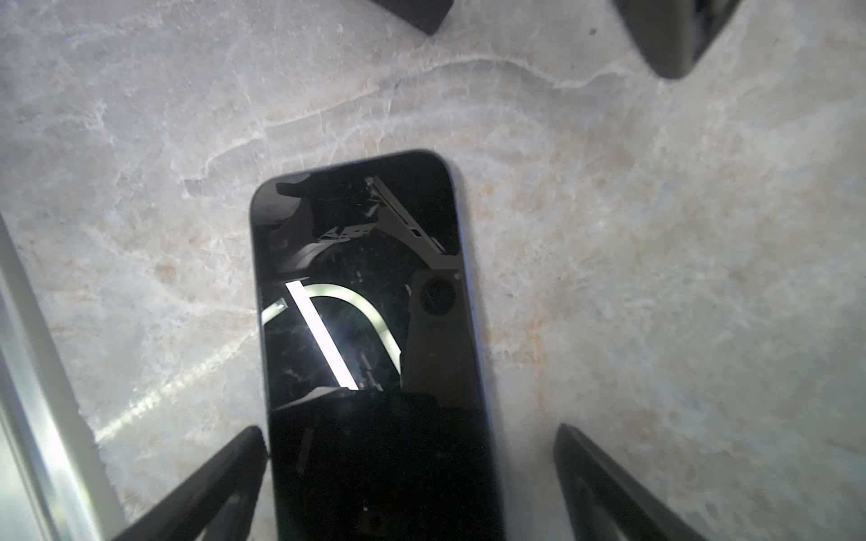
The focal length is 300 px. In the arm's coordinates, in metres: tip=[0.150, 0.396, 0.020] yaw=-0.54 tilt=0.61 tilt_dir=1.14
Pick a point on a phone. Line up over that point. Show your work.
Phone: at (383, 465)
Going straight down, the gripper lands at: (407, 441)
Gap right in the picture ≈ -0.008 m
Gap up in the picture ≈ -0.007 m
Picture right, in the arm's axes = (cos(yaw), sin(yaw)) = (cos(-0.54), sin(-0.54)) = (0.858, -0.514)
Picture up, in the arm's axes = (-sin(yaw), cos(yaw)) = (0.514, 0.858)
Move = gap right * picture right + gap up * picture up = -0.008 * (0.858, -0.514) + (-0.007) * (0.514, 0.858) = (-0.010, -0.002) m
Goal = tip + move = (0.150, 0.396) + (-0.010, -0.002) = (0.140, 0.394) m
Length of the move = sqrt((-0.010)^2 + (-0.002)^2) = 0.010 m
Lined up already (within 0.02 m)? 0.010 < 0.02, so yes
